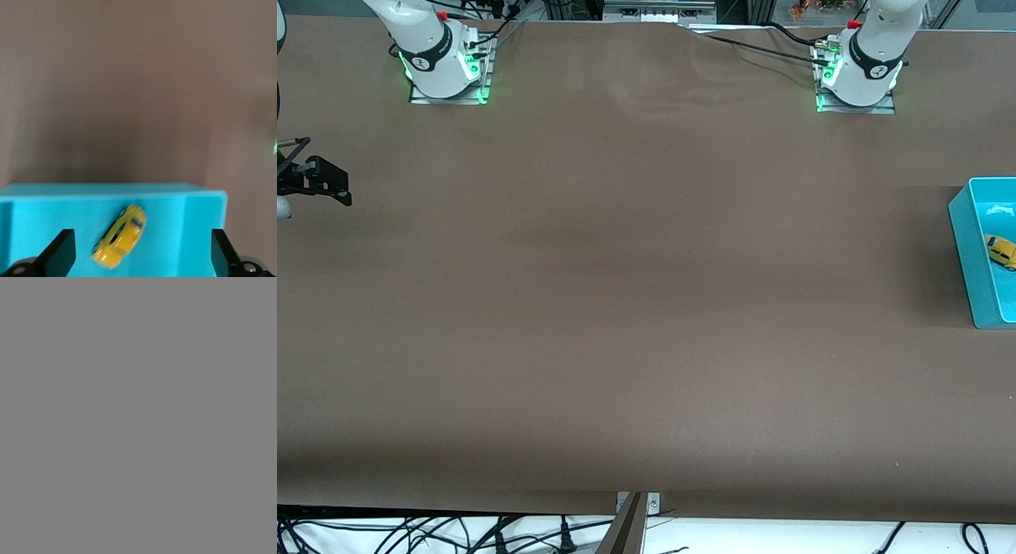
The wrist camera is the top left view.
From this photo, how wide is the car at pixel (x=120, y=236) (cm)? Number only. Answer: 4.7
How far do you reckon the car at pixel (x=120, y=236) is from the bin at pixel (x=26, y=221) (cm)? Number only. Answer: 13.7
